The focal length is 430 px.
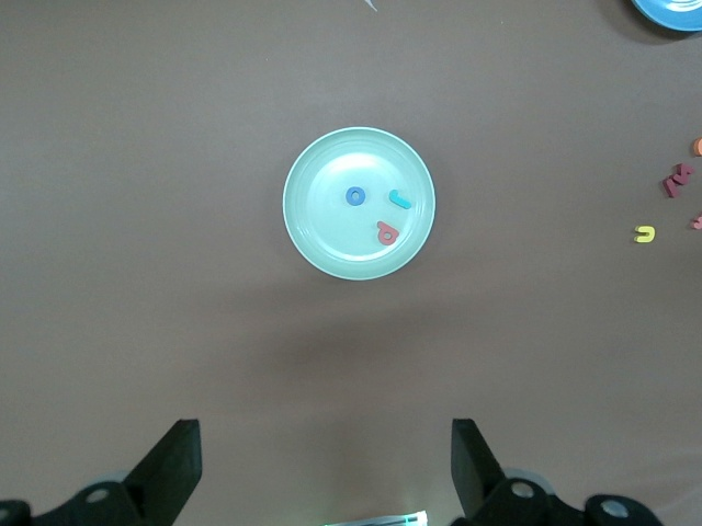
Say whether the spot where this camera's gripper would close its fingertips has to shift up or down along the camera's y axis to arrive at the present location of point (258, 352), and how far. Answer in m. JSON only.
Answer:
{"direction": "down", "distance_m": 0.060}

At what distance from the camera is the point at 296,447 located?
0.649 metres

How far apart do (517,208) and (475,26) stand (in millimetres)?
240

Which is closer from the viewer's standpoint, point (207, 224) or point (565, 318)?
point (207, 224)

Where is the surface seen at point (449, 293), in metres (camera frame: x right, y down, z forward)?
(0.135, 0.036, 0.605)

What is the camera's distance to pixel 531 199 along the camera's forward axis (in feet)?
1.909

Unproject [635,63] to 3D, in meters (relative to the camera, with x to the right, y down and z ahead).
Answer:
(0.366, -0.267, 0.549)

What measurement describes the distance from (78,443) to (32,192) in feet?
1.227

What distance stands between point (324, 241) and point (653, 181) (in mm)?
461

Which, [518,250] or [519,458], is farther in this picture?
[519,458]

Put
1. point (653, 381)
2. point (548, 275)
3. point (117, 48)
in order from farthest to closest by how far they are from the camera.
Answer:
point (653, 381) → point (548, 275) → point (117, 48)

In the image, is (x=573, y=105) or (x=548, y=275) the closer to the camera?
(x=573, y=105)

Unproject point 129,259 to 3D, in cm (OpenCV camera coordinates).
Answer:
(-30.9, -1.2, 58.1)

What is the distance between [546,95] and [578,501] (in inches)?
24.76

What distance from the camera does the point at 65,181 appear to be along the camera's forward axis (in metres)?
0.557

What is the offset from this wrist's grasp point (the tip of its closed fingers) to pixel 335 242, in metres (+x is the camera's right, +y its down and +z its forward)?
(-0.016, -0.096, 0.416)

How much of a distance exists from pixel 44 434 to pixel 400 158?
66.0 cm

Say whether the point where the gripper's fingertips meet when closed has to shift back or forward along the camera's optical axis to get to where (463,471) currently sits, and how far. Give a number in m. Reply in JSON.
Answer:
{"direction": "back", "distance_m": 0.029}

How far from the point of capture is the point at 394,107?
55.2 cm

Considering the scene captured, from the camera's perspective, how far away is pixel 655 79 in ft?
1.817

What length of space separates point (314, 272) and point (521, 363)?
336mm

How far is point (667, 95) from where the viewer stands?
559mm

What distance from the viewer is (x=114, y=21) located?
520mm

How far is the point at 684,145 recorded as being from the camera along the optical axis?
1.879ft

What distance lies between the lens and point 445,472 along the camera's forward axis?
2.183 ft

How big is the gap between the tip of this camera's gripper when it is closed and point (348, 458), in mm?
544

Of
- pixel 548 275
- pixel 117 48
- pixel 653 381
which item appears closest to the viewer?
pixel 117 48
